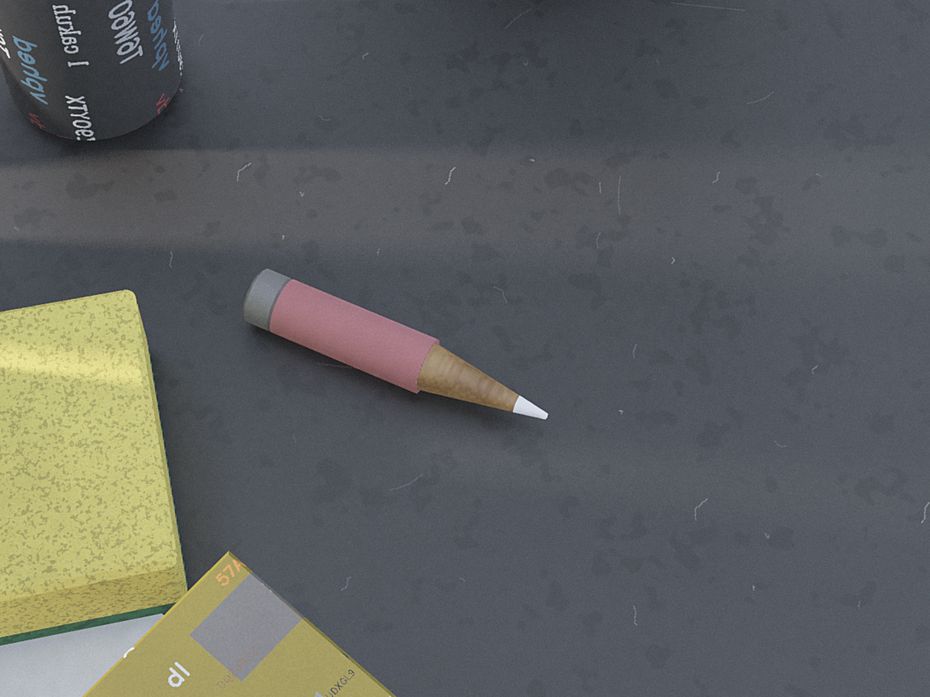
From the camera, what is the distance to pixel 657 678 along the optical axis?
54.6cm

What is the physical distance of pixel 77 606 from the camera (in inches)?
20.84

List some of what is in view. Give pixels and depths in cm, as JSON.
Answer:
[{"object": "marker", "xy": [371, 343], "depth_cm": 57.5}]

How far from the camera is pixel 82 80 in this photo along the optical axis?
59.2 cm

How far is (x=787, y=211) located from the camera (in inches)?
24.56

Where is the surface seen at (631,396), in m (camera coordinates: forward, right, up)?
(0.589, 0.054, -0.015)

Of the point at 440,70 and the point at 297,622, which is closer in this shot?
the point at 297,622

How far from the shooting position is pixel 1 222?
613mm

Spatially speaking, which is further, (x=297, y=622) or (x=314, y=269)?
(x=314, y=269)

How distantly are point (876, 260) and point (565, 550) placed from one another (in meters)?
0.151

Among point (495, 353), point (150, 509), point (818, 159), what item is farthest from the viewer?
point (818, 159)

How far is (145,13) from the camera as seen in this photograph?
58.3 centimetres

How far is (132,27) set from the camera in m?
0.582

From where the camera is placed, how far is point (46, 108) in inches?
23.99

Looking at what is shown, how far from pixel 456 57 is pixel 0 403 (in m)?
0.211

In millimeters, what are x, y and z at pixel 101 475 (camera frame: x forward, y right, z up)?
(530, -105, -37)

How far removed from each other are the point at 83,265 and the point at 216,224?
4.6cm

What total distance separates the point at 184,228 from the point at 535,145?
0.124 meters
